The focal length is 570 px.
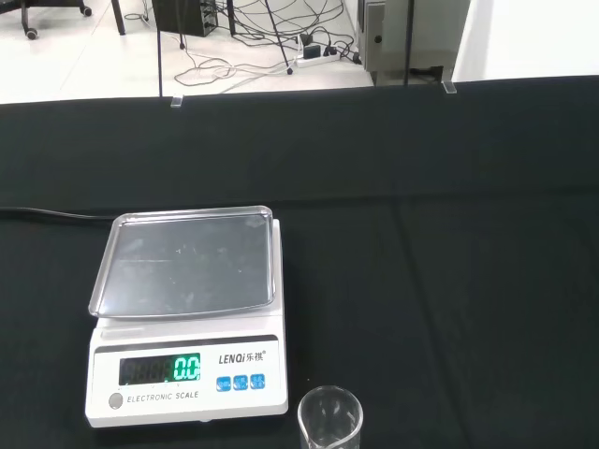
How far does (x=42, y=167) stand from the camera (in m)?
0.87

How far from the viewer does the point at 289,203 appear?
79.7 cm

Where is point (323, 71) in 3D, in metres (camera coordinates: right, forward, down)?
(0.099, 2.685, -0.723)

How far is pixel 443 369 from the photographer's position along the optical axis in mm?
585

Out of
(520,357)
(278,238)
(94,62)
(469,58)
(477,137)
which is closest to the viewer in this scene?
(520,357)

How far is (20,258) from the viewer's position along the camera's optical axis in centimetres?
72.4

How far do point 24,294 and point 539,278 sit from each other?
606mm

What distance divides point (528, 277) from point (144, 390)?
44.9 cm

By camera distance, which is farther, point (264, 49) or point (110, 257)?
point (264, 49)

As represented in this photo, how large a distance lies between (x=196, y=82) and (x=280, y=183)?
1.93 meters

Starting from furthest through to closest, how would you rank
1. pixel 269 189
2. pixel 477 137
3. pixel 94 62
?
1. pixel 94 62
2. pixel 477 137
3. pixel 269 189

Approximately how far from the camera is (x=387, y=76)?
8.061ft

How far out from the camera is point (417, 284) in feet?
2.22

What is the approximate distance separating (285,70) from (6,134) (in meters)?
1.89

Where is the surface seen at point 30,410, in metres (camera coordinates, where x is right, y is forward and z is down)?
(-0.264, 0.560, 0.180)

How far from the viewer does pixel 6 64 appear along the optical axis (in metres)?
2.79

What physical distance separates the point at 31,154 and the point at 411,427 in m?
0.70

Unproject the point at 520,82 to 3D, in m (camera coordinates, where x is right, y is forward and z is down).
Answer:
(0.400, 1.055, -0.262)

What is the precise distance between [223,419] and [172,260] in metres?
0.17

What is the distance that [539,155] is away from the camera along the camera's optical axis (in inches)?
34.42

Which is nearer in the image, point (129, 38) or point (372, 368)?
point (372, 368)

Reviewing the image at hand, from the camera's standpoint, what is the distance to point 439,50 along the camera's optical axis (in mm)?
2397

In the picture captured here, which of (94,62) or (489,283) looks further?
(94,62)
